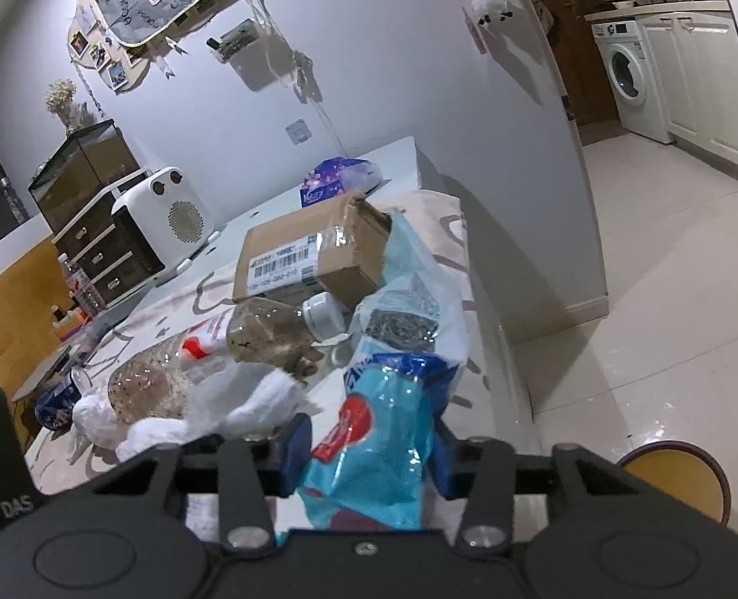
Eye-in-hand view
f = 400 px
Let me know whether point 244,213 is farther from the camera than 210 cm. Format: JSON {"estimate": false}
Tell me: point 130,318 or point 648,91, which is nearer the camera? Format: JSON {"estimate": "point 130,318"}
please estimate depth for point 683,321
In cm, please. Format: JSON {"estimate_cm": 98.4}
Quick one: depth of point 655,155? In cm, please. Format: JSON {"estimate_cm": 190.5}
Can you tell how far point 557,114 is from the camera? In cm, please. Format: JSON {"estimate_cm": 89.1}
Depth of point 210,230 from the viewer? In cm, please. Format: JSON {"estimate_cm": 97.6}
